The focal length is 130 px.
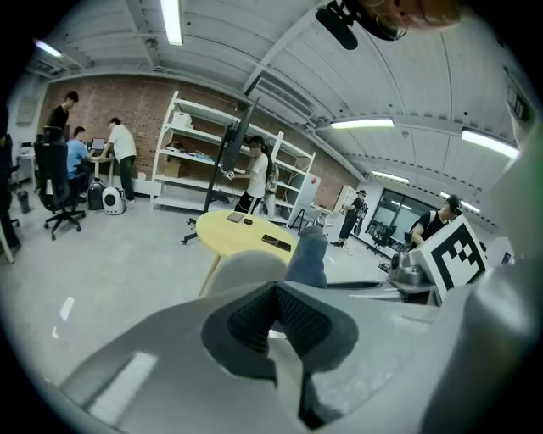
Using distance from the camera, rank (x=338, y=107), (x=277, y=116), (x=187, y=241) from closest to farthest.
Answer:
(x=187, y=241), (x=338, y=107), (x=277, y=116)

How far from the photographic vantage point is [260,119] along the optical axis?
240.8 cm

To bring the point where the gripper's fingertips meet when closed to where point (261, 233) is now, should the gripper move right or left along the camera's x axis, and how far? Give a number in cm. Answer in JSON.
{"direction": "left", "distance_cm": 6.9}

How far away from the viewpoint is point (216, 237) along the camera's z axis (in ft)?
1.683

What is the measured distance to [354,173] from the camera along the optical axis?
4.218 metres

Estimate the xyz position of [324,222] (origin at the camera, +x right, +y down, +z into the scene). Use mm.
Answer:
(1539, 122, 3642)

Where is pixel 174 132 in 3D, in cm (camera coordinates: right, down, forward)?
(-182.8, -160.4, 177.4)

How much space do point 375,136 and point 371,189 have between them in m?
3.104

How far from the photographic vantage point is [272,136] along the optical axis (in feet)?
6.968

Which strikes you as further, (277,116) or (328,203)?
(328,203)

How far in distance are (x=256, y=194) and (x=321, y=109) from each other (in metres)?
2.303

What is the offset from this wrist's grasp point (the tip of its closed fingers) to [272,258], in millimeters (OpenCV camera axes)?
(-7, 80, 299)

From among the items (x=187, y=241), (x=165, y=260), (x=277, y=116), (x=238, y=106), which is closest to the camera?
(x=165, y=260)

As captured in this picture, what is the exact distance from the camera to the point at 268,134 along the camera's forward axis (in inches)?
81.54

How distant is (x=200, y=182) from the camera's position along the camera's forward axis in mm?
2079

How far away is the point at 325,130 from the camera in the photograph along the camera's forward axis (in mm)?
2835

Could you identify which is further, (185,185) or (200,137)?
(185,185)

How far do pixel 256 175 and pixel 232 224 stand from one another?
1.051 metres

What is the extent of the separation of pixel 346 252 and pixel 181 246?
3.421 meters

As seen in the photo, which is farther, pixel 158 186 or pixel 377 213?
pixel 377 213

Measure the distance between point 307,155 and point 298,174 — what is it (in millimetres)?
538

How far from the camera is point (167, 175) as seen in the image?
1.684 metres

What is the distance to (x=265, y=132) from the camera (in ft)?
6.678

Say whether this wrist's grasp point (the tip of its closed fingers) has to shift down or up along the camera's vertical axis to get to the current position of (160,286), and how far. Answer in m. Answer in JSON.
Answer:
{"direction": "down", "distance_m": 0.489}

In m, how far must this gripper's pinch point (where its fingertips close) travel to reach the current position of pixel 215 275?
0.269

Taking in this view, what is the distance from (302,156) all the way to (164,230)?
124.12 inches

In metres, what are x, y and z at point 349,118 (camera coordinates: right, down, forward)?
(1.511, -1.985, 1.923)
